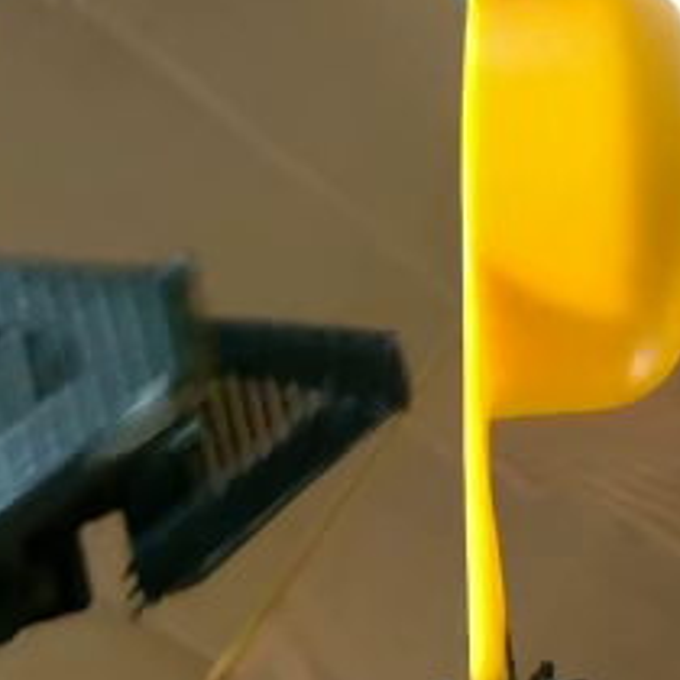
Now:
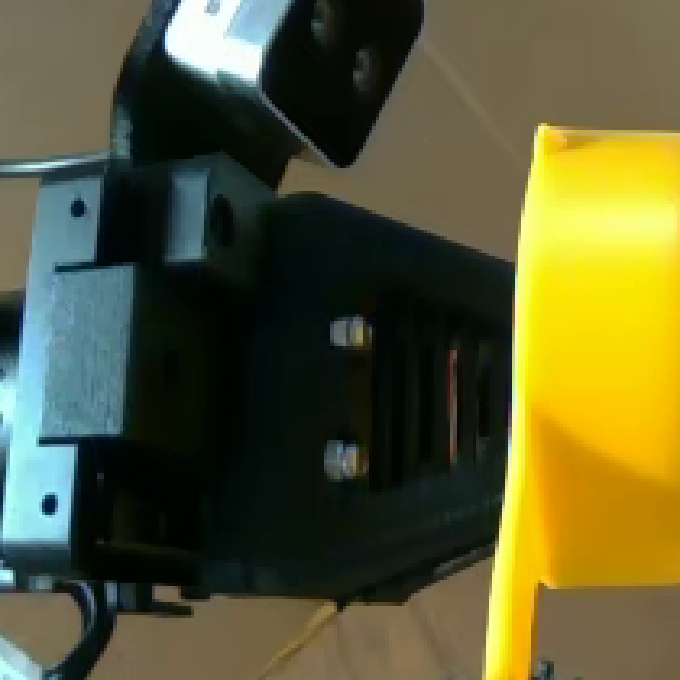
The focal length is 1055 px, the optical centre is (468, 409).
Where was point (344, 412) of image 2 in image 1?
moved
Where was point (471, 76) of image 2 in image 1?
[246, 113]
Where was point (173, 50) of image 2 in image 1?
moved
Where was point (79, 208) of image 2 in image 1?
moved
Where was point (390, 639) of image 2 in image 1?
out of view
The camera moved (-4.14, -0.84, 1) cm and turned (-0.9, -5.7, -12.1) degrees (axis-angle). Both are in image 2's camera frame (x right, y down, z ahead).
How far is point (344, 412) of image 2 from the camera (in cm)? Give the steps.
In image 1: it moved, so can't triangulate
Estimated depth ≈ 16.3 cm
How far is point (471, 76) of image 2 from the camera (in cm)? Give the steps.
In image 1: (246, 113)
Lens distortion: small
Without the rotation = (246, 113) rotated by (0.9, 5.7, 12.1) degrees = (420, 70)
Shift in x = 420 − 471 = -51 px
Pixels from centre = 420 − 468 = -48 px
Depth = (focal length × move right − pixels from centre × move ahead) / shift = (1055 × (-4.14) − (-48) × 1) / (-51) = (-4367.7 − (-48)) / (-51) = -4319.7 / (-51) = 84.7 cm
